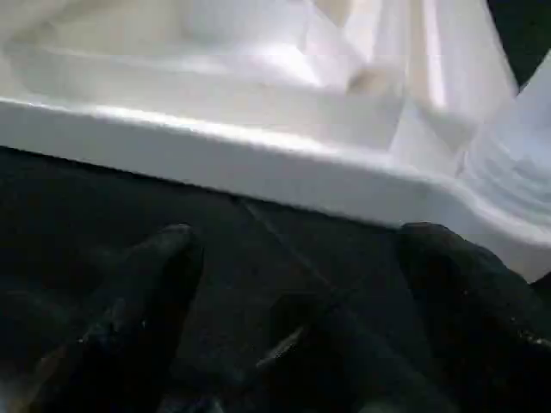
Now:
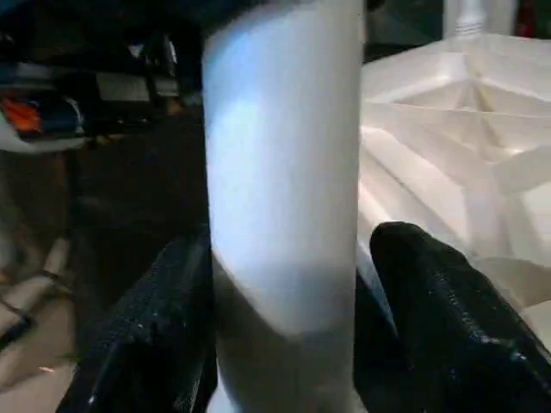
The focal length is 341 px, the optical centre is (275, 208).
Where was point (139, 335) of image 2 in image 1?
on the gripper
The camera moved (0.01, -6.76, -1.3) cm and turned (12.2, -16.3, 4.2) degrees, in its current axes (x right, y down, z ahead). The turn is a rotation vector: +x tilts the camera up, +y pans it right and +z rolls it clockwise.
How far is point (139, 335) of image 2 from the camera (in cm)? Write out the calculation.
Match in image 1: it moves with the camera, so can't triangulate
Depth ≈ 6.0 cm
